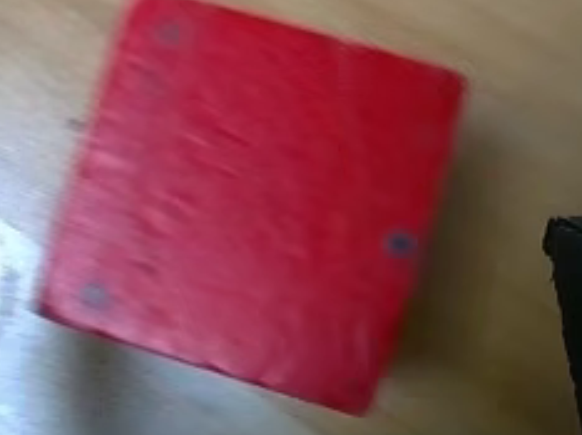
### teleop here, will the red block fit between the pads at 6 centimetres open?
yes

